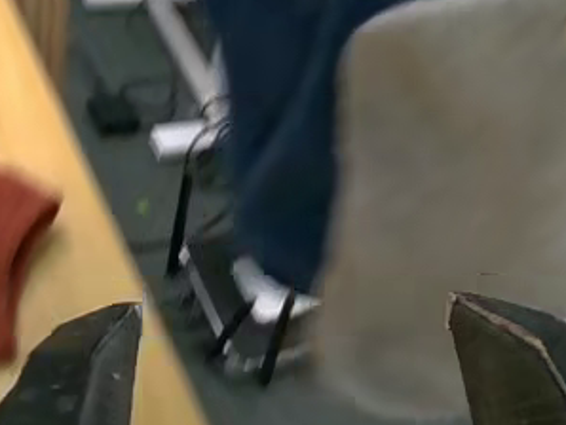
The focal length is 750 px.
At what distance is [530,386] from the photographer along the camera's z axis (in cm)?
7.9

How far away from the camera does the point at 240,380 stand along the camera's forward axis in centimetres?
98.7

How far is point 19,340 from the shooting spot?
269 millimetres

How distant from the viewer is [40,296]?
0.285 metres

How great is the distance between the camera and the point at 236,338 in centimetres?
97.5

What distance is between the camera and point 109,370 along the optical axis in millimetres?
81

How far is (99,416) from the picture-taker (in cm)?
7.4
